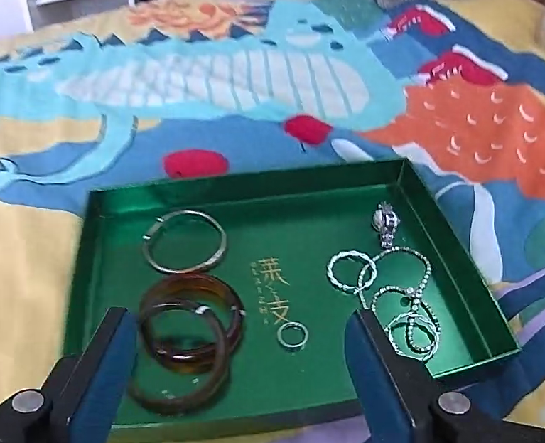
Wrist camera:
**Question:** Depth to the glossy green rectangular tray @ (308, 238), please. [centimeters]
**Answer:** The camera is 37.2 cm from the glossy green rectangular tray @ (308, 238).

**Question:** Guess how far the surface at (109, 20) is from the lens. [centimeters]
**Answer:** The surface at (109, 20) sits about 87.1 cm away.

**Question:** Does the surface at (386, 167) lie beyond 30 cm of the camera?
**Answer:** Yes

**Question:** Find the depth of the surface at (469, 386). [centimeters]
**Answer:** Looks like 26.9 cm.

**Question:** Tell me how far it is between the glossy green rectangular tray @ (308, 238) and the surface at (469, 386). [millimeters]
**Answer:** 180 mm

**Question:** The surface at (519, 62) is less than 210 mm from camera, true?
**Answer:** No

